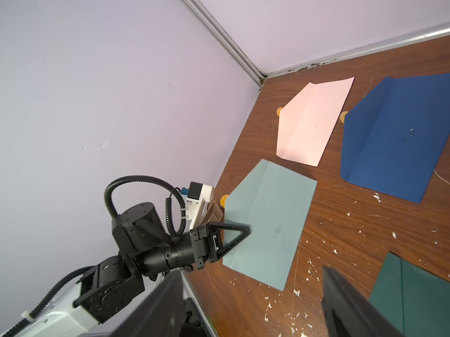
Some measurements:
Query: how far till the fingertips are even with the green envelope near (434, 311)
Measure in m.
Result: 0.082
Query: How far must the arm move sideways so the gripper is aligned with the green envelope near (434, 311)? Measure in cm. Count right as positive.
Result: 24.1
